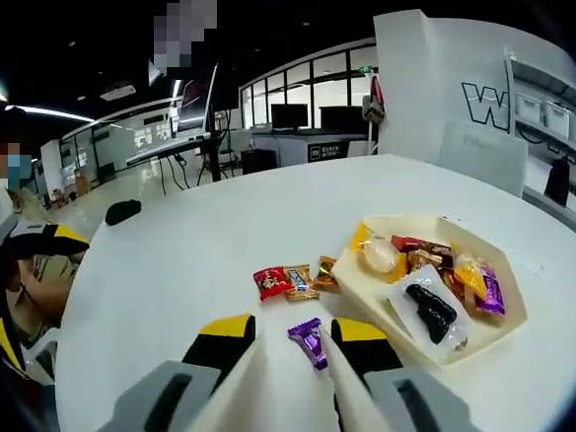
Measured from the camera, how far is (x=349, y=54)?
2742 mm

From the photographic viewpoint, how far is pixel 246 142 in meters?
4.378

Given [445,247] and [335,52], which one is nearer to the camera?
[445,247]

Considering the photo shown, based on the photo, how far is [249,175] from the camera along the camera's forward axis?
579 mm

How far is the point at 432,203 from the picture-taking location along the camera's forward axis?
0.357 metres

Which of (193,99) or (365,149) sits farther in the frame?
(365,149)

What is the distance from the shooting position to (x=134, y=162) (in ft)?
1.393

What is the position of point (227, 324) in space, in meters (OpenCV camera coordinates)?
(-0.030, 0.053, 0.088)

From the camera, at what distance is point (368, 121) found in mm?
2212

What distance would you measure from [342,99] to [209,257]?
388.7cm

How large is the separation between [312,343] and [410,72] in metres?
2.730

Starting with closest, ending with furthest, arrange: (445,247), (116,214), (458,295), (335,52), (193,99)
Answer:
(458,295), (445,247), (116,214), (193,99), (335,52)

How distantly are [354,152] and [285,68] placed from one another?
3235 millimetres

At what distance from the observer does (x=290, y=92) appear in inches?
165.14

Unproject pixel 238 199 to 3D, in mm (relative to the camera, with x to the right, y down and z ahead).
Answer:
(-99, -33, 406)

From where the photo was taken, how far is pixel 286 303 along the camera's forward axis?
171 millimetres

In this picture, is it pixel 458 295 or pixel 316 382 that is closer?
pixel 316 382

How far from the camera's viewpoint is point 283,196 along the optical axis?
408 mm

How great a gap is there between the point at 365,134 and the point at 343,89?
1513mm

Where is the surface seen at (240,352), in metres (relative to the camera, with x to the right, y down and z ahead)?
(-0.019, 0.052, 0.066)

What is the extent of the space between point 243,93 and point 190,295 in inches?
242.46

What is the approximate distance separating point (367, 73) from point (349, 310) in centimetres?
372.5

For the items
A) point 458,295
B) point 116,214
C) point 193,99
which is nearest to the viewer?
point 458,295
